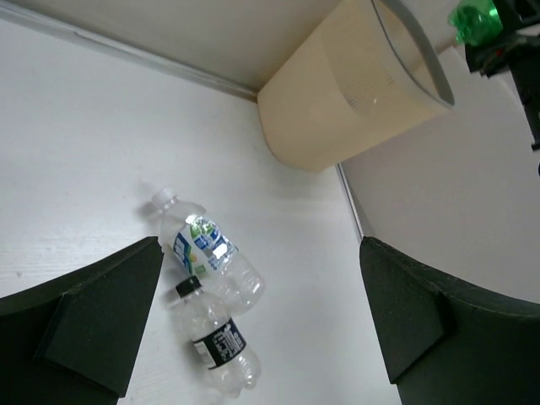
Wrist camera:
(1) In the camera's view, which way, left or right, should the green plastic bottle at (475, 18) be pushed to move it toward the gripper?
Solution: Left
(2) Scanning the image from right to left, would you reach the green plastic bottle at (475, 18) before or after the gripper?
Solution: Before
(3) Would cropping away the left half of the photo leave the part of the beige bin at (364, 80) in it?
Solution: Yes
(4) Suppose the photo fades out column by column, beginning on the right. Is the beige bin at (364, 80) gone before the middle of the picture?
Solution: Yes
